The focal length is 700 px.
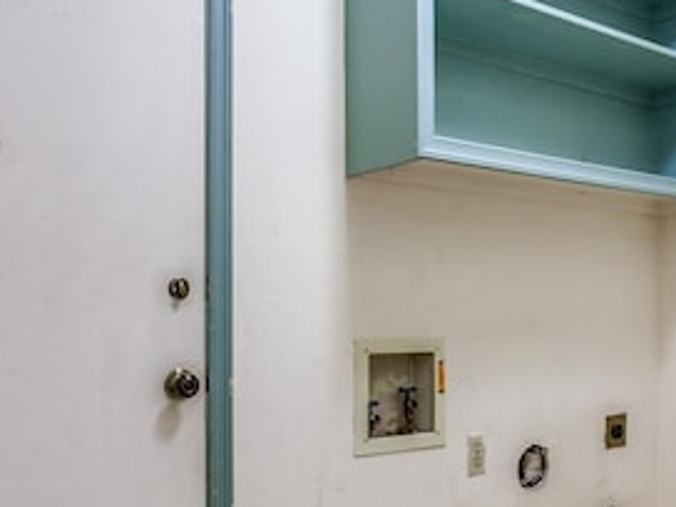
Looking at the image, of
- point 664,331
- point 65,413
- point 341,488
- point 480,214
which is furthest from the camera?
point 664,331

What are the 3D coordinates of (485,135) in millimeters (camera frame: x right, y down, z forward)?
(436, -339, 2063)

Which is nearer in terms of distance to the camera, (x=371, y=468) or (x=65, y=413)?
(x=65, y=413)

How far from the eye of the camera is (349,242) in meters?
1.81

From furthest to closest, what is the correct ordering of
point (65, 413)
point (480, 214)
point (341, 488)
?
point (480, 214) → point (341, 488) → point (65, 413)

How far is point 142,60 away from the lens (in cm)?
155

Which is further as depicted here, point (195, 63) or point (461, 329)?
point (461, 329)

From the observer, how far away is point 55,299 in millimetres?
1431

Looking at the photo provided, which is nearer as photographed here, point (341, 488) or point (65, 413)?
point (65, 413)

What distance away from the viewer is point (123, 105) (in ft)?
5.01

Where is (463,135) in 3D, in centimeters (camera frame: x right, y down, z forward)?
(37, -33, 204)

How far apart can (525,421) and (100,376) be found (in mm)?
1274

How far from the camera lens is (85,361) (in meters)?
1.45

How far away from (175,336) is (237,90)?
1.90 ft

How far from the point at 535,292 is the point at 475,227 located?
12.5 inches

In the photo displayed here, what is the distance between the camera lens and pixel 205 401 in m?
1.56

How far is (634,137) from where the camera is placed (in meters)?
2.43

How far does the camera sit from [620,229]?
240 centimetres

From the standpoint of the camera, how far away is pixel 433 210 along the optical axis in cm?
196

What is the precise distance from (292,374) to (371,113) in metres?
0.66

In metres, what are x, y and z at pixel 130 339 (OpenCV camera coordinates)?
(-0.43, 0.18, 1.50)

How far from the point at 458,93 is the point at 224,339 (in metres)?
0.98

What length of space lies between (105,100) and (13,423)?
26.4 inches
